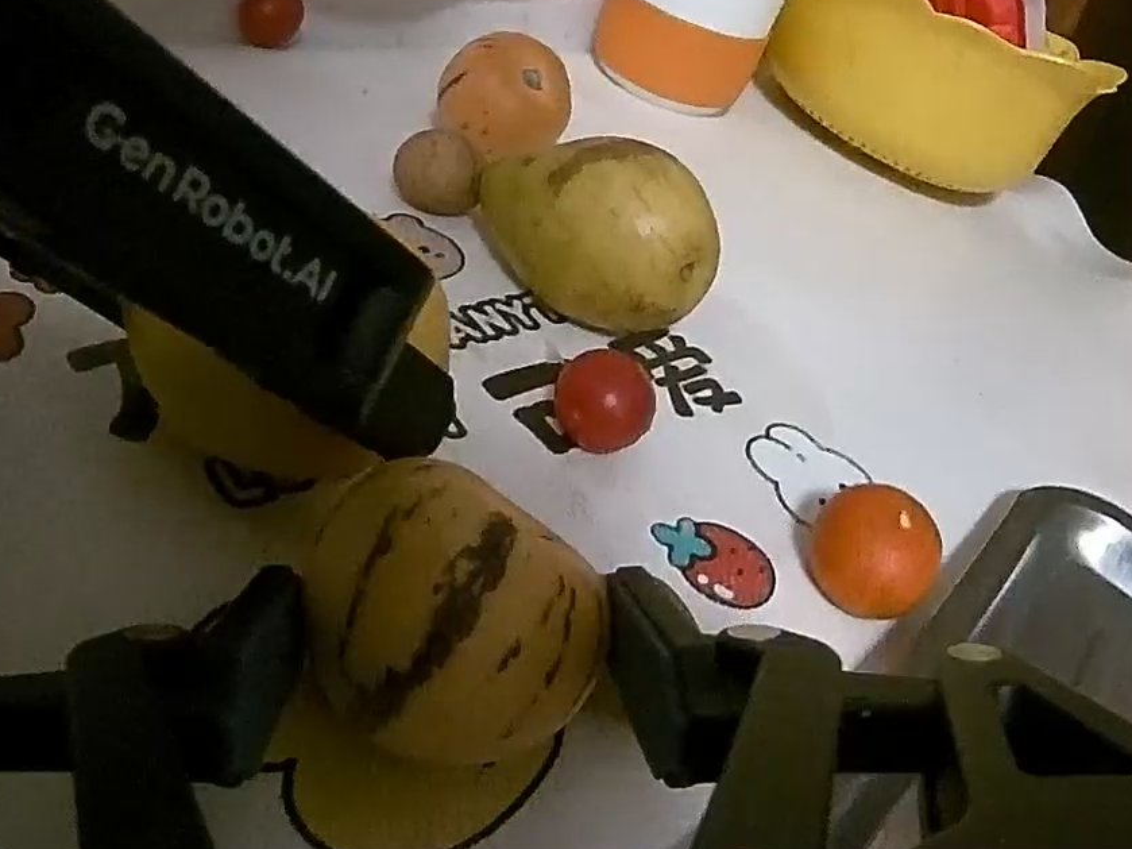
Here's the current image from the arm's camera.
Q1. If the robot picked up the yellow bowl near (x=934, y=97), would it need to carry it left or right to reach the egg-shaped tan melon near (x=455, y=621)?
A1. left

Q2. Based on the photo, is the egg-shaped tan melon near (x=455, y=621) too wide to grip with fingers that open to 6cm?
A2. No.

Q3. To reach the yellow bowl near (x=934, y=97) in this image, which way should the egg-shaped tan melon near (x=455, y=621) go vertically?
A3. up

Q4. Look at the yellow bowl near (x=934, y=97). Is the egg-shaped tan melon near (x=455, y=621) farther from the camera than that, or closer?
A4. closer

